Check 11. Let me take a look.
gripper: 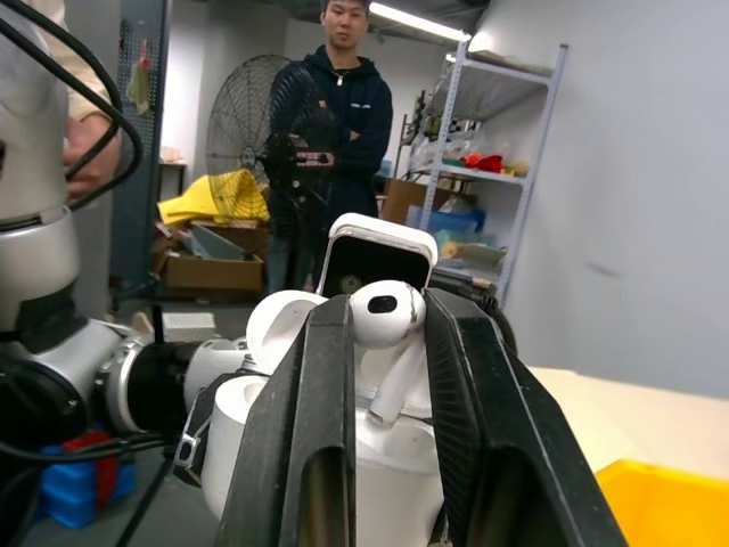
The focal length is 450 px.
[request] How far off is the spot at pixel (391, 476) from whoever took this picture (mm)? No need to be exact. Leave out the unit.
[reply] 96
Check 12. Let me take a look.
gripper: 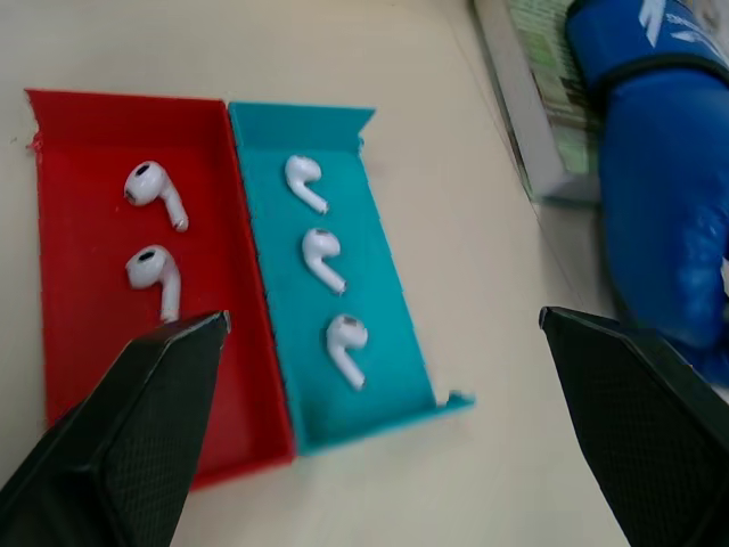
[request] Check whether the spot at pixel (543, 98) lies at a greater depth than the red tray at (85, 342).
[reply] yep
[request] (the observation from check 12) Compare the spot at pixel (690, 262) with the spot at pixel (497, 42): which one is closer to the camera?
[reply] spot at pixel (690, 262)
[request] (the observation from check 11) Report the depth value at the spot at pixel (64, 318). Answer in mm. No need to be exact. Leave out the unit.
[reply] 270
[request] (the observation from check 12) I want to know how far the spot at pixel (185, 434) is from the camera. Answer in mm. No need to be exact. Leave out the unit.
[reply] 76
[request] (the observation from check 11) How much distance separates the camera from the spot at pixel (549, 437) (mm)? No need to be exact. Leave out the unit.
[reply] 60
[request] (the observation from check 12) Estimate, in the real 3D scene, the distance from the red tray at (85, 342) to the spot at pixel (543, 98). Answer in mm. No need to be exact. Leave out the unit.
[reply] 307
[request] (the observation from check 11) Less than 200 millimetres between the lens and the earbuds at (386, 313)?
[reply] yep
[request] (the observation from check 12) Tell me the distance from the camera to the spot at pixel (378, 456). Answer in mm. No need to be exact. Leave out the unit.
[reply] 202
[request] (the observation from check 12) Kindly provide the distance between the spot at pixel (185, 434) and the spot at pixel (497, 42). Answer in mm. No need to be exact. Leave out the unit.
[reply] 358
